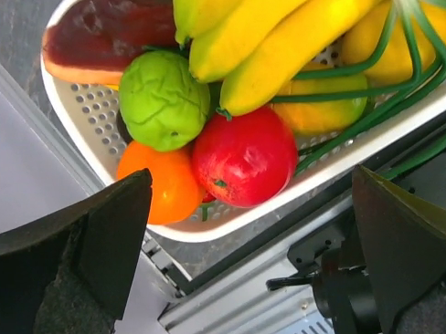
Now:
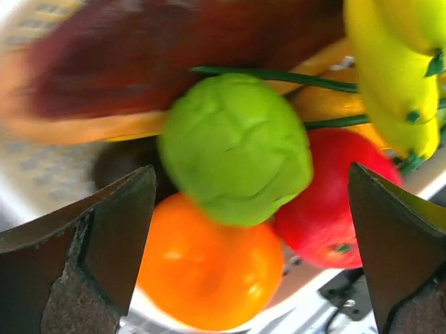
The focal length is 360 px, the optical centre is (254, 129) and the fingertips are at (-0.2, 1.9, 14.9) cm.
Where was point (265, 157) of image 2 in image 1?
[148, 100]
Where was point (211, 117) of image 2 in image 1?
[131, 74]
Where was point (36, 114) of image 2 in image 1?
[55, 62]
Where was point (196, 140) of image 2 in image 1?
[122, 86]
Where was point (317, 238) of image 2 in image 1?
[202, 170]
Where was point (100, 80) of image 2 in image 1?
[83, 47]
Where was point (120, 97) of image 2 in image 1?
[96, 58]
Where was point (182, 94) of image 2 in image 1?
[131, 61]
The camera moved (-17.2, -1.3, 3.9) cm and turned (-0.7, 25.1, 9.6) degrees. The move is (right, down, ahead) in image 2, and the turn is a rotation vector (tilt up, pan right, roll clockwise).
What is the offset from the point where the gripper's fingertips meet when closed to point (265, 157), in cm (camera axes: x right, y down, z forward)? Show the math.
Same point in image 1: (148, 100)
Lens distortion: small
Corrected for the turn = (148, 100) rotated by (0.7, -25.1, -9.6) degrees = (-69, 126)
Parallax in x = -69 − 265 = -334 px
Pixels from centre = -69 − 254 = -323 px
Depth = (focal length × move right − pixels from centre × move ahead) / parallax = (360 × (-17.2) − (-323) × 3.9) / (-334) = (-6192 − (-1259.7)) / (-334) = -4932.3 / (-334) = 14.8 cm
Right of the camera = (x − centre x) × depth / focal length = (265 − 254) × 14.8 / 360 = 0.5 cm
Down from the camera = (y − centre y) × depth / focal length = (157 − 129) × 14.8 / 360 = 1.2 cm
Offset = (right, down, depth) − fingertips = (0.5, 1.2, 14.8) − (-0.2, 1.9, 14.9) = (0.7, -0.7, -0.1) cm
Would closing now pinch that exact spot? yes
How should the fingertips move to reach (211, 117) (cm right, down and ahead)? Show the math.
Same point in image 1: (131, 74)
Lens distortion: small
Corrected for the turn = (131, 74) rotated by (0.7, -25.1, -9.6) degrees = (-105, 95)
Parallax in x = -105 − 211 = -316 px
Pixels from centre = -105 − 254 = -359 px
Depth = (focal length × move right − pixels from centre × move ahead) / parallax = (360 × (-17.2) − (-359) × 3.9) / (-316) = (-6192 − (-1400.1)) / (-316) = -4791.9 / (-316) = 15.2 cm
Right of the camera = (x − centre x) × depth / focal length = (211 − 254) × 15.2 / 360 = -1.8 cm
Down from the camera = (y − centre y) × depth / focal length = (117 − 129) × 15.2 / 360 = -0.5 cm
Offset = (right, down, depth) − fingertips = (-1.8, -0.5, 15.2) − (-0.2, 1.9, 14.9) = (-1.6, -2.4, 0.3) cm
Would closing now pinch that exact spot? no
